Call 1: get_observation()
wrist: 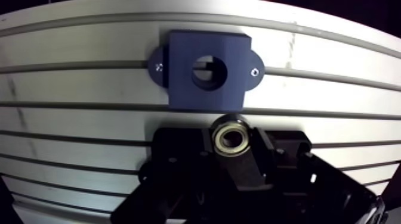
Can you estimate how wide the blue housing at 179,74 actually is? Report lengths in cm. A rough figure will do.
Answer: 8 cm.
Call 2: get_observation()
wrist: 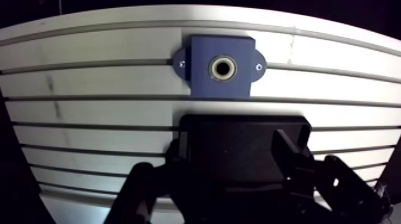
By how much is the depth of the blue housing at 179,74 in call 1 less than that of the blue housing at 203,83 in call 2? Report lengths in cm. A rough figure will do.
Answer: 6 cm.
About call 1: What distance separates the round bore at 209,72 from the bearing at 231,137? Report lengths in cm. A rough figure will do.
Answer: 9 cm.
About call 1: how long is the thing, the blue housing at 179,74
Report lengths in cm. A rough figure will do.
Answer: 12 cm.
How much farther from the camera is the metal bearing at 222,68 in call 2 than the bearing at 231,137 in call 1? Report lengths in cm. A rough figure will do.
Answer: 9 cm.
